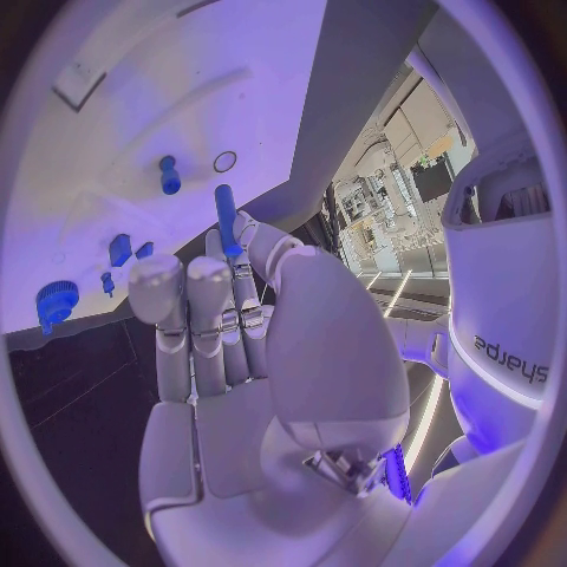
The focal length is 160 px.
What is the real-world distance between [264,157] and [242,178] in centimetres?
3.2

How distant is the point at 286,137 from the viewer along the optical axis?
0.476ft

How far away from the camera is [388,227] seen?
281.4 cm

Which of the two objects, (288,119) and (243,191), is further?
(243,191)

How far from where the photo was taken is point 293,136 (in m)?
0.149

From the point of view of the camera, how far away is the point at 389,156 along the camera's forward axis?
1.770 meters

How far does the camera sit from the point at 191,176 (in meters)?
0.116

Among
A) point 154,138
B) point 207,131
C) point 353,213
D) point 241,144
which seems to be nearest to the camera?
point 154,138

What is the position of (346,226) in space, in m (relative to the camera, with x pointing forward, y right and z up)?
(2.795, 1.294, 0.859)

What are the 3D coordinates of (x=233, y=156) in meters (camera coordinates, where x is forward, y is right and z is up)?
(0.128, -0.042, 0.095)

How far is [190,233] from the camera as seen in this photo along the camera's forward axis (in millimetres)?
202

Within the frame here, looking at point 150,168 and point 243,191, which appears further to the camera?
point 243,191

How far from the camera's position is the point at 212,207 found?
0.592ft

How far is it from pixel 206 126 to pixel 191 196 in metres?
0.067

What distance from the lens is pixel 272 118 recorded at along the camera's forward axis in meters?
0.113

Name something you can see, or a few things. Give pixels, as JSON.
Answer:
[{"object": "slim blue peg", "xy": [226, 220]}]

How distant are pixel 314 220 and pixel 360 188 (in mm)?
3143

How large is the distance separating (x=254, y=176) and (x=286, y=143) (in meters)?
0.051
